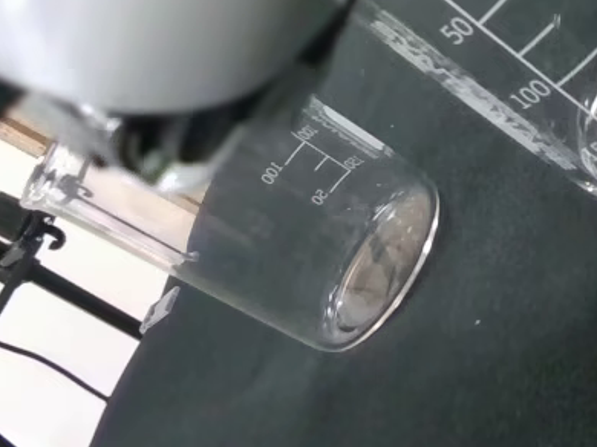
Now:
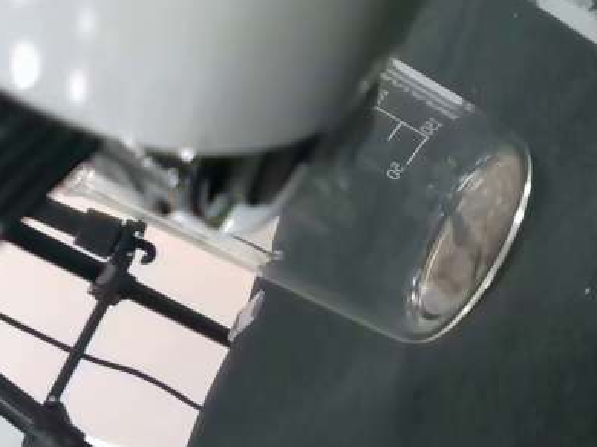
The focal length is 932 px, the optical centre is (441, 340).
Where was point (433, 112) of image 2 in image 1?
[357, 151]
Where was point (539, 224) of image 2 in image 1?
[443, 256]
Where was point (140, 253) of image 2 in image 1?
[48, 238]
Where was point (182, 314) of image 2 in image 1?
[86, 300]
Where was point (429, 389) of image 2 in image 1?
[340, 393]
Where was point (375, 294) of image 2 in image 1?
[297, 307]
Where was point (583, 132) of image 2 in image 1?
[482, 184]
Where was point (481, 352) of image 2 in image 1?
[387, 364]
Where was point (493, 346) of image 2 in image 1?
[398, 360]
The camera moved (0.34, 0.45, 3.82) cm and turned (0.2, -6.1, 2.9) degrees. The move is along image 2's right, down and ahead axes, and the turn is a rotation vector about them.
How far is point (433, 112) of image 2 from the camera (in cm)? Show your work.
Match in image 1: (357, 151)
Lens distortion: small
Corrected for the turn = (357, 151) rotated by (-0.2, 6.1, -2.9) degrees = (447, 157)
Parallax in y = 157 - 112 = 45 px
Pixels from centre = 157 - 340 = -183 px
Depth = (focal length * move down - pixels from centre * move ahead) / parallax = (932 * 0.45 - (-183) * 3.82) / 45 = (419.4 - (-699.06)) / 45 = 1118.46 / 45 = 24.9 cm
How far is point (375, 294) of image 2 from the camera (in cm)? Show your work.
Match in image 1: (297, 307)
Lens distortion: small
Corrected for the turn = (297, 307) rotated by (-0.2, 6.1, -2.9) degrees = (396, 315)
Parallax in x = 396 - 375 = 21 px
Pixels from centre = 396 - 441 = -45 px
Depth = (focal length * move right - pixels from centre * move ahead) / parallax = (932 * 0.34 - (-45) * 3.82) / 21 = (316.88 - (-171.9)) / 21 = 488.78 / 21 = 23.3 cm
